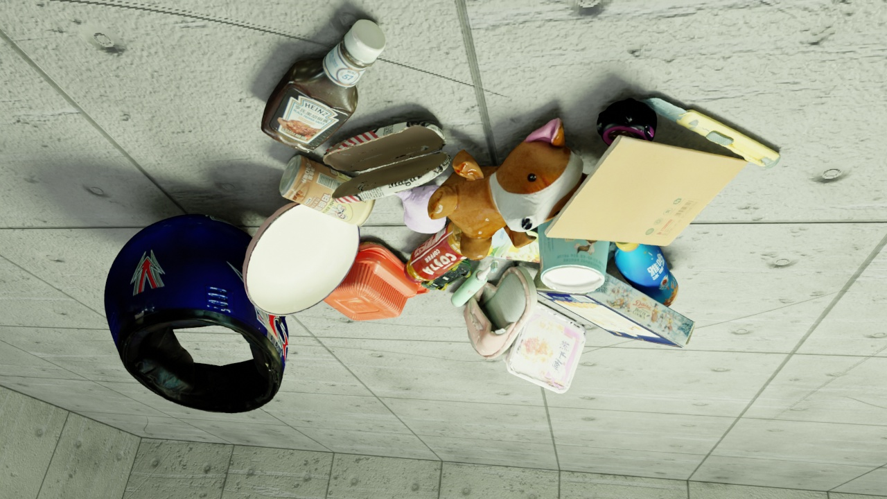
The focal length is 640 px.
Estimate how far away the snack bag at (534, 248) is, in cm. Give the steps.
Edge pixels: (492, 241), (585, 241)
Physical size ≈ 13.6 cm
Apparent size = 585 - 492 = 93 px
Depth = focal length * physical size / apparent size = 640 * 13.6 / 93 = 93.6 cm
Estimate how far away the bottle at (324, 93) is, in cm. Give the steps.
Edge pixels: (373, 21), (283, 143)
Physical size ≈ 16.0 cm
Apparent size = sqrt((373 - 283)^2 + (143 - 21)^2) = 152 px
Depth = focal length * physical size / apparent size = 640 * 16.0 / 152 = 67.4 cm
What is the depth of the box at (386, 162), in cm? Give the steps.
Edge pixels: (332, 195), (451, 160)
Physical size ≈ 14.8 cm
Apparent size = sqrt((451 - 332)^2 + (195 - 160)^2) = 124 px
Depth = focal length * physical size / apparent size = 640 * 14.8 / 124 = 76.4 cm
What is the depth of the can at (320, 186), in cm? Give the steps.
Edge pixels: (283, 172), (373, 207)
Physical size ≈ 12.8 cm
Apparent size = sqrt((373 - 283)^2 + (207 - 172)^2) = 97 px
Depth = focal length * physical size / apparent size = 640 * 12.8 / 97 = 84.5 cm
